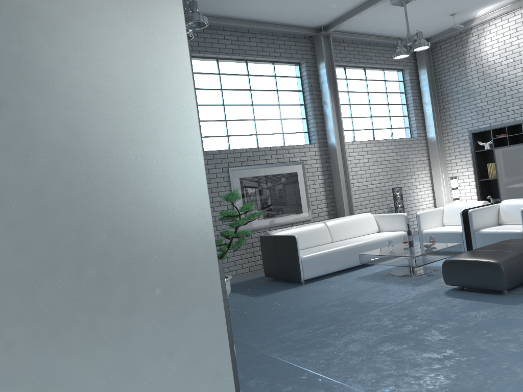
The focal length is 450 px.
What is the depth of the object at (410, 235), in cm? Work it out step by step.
Opposite edges: (408, 223), (411, 248)
Actual span ≈ 31.5 cm
Span in pixels = √((411 − 408)² + (248 − 223)²) = 25 px
Depth = focal length × actual span / span in pixels = 450 × 31.5 / 25 = 567.0 cm
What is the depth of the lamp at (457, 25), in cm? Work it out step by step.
Opposite edges: (455, 13), (459, 29)
Actual span ≈ 30.4 cm
Span in pixels = √((459 − 455)² + (29 − 13)²) = 16 px
Depth = focal length × actual span / span in pixels = 450 × 30.4 / 16 = 855.0 cm
